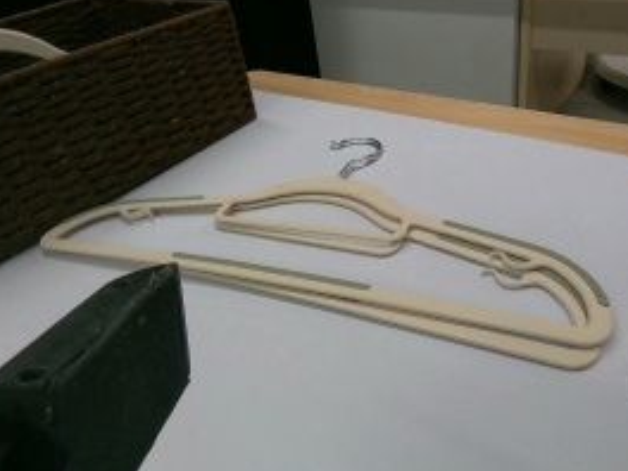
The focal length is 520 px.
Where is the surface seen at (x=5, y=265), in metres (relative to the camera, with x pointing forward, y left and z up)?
(0.427, 0.238, -0.024)

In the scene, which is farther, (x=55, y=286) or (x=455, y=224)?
(x=55, y=286)

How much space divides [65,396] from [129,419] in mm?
15

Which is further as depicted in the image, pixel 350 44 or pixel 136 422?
pixel 350 44

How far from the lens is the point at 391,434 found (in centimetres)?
23.8

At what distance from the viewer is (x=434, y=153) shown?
1.464 feet

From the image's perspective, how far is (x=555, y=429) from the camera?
8.73 inches

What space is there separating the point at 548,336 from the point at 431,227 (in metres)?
0.12

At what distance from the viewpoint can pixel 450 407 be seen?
0.24 meters

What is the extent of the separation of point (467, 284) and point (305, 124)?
295 mm

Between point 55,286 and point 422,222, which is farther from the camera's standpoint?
point 55,286

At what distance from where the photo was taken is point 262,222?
40.2 cm

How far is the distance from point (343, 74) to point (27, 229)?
147.7 centimetres

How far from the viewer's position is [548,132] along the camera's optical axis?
0.48 m

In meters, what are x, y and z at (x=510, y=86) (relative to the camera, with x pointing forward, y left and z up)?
(1.506, -0.588, 0.446)

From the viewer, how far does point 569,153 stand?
1.329 ft

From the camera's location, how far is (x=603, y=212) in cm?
33.7
